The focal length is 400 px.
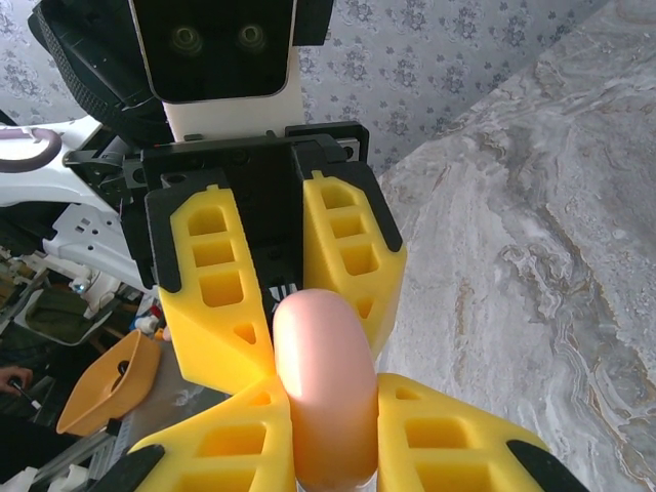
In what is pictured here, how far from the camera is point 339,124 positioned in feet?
0.55

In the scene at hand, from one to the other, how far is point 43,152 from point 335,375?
327 millimetres

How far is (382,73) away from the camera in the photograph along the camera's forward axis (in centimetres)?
66.2

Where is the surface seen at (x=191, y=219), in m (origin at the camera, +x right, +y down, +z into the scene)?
(-0.041, -0.008, 0.118)

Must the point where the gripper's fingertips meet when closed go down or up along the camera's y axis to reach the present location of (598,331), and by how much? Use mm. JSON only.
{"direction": "down", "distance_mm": 36}

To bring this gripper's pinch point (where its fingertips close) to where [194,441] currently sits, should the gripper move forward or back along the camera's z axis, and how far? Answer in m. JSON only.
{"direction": "back", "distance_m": 0.028}

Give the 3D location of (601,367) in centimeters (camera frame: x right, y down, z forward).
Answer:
(21.7, 9.7, 31.7)

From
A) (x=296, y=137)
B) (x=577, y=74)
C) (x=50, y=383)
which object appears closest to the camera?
(x=296, y=137)

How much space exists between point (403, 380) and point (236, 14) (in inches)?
4.05

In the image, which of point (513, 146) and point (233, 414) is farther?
point (513, 146)

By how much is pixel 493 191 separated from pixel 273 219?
16.61 inches

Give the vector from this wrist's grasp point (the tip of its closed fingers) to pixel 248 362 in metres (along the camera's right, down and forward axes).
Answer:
(-0.021, -0.007, 0.004)

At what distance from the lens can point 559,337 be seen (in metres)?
0.35

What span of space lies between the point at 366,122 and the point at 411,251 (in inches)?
11.34

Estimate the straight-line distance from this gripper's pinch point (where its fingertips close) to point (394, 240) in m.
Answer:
0.05

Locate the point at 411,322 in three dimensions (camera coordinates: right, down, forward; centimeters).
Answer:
(9.7, 8.9, 47.2)

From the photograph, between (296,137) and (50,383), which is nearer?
(296,137)

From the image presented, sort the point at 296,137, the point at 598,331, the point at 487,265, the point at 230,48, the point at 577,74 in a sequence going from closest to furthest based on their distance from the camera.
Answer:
the point at 230,48
the point at 296,137
the point at 598,331
the point at 487,265
the point at 577,74

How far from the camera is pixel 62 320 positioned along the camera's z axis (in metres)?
2.78

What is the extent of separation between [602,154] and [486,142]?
0.544ft

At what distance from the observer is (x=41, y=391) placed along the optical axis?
306.4 centimetres

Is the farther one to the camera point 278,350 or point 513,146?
point 513,146

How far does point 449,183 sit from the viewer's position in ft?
1.88

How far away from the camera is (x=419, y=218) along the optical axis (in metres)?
0.57

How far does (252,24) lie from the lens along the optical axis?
0.11 meters

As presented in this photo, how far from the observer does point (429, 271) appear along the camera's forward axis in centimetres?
50.1

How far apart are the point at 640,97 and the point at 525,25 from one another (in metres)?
0.28
